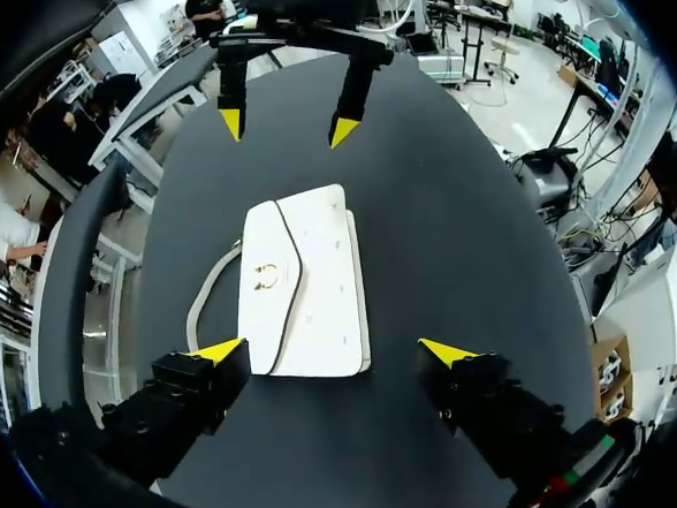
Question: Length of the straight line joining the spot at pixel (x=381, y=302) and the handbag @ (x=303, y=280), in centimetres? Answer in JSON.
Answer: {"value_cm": 9.6}

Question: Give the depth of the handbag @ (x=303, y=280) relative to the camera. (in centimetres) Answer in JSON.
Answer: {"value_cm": 24.1}

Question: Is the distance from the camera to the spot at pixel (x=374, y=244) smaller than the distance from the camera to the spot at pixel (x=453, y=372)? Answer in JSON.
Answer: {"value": false}

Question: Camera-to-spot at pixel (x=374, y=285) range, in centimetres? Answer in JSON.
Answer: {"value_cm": 28.5}

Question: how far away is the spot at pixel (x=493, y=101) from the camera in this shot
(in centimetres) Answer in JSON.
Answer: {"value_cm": 144.2}

